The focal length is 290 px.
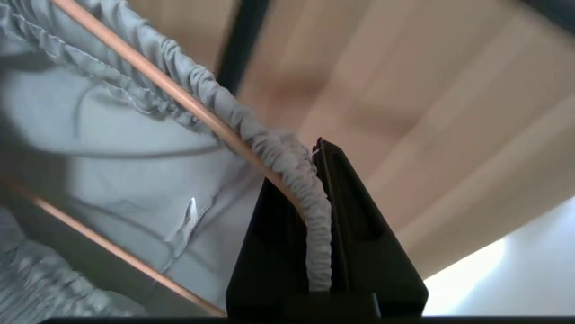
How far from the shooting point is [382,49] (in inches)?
16.48

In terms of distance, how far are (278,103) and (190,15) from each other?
0.177 m

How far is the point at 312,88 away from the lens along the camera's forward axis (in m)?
0.461

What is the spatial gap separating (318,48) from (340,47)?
3.2 cm

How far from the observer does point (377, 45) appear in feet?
1.359

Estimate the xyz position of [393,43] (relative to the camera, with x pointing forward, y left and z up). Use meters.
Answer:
(0.414, -0.155, 0.165)

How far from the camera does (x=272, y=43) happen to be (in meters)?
0.397

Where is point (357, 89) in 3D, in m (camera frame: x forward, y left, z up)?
(0.469, -0.117, 0.114)

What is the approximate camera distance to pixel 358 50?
418mm

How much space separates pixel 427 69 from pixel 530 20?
14.4 centimetres

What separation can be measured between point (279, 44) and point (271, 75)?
4.8 cm

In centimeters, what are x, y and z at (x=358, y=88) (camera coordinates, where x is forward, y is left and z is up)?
(46.8, -11.9, 11.5)

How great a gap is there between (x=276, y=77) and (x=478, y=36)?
0.970 feet

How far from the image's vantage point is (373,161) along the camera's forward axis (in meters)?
0.613

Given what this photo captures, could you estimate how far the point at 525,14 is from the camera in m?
0.406

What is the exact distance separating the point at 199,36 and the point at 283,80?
0.131m

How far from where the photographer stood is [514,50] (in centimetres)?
44.7

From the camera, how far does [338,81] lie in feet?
1.492
